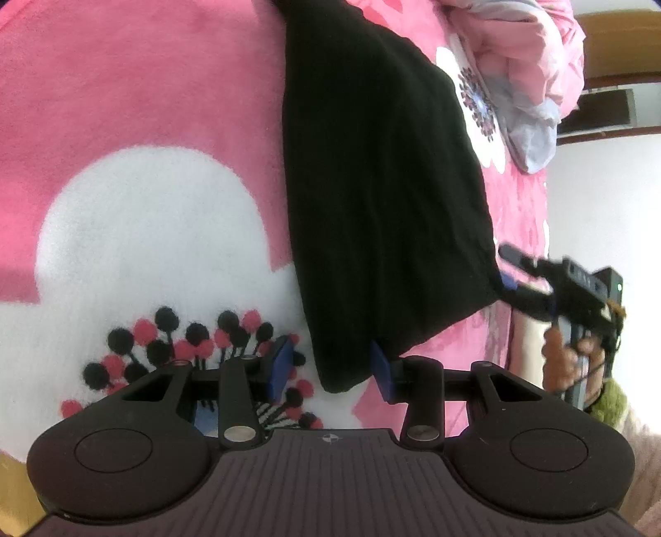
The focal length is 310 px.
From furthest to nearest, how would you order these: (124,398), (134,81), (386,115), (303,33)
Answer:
(386,115)
(303,33)
(134,81)
(124,398)

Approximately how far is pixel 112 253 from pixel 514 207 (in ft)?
1.89

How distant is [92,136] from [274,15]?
0.15 meters

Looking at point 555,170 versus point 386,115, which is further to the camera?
point 555,170

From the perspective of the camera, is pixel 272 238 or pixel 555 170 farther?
pixel 555 170

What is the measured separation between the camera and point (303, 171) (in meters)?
0.15

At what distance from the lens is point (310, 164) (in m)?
0.16

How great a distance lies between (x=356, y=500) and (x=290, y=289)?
11.5cm

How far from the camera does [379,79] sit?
0.574 ft

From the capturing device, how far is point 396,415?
0.670 ft

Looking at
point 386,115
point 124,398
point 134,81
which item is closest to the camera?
point 124,398

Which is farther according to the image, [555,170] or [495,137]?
[555,170]

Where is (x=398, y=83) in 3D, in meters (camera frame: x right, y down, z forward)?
(0.047, -0.131, 0.182)

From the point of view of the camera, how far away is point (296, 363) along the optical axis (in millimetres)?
150

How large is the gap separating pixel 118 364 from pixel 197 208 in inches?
2.86

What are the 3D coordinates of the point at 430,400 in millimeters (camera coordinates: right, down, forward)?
(27, 35, 75)

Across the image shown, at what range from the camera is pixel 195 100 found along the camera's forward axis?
0.395 ft

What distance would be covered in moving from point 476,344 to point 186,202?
31.0 cm

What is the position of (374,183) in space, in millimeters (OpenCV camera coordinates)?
(27, -55, 186)

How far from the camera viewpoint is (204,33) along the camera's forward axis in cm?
12.0

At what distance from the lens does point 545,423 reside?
56 mm

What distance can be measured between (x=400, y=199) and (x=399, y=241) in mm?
29

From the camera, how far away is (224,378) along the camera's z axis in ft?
0.29
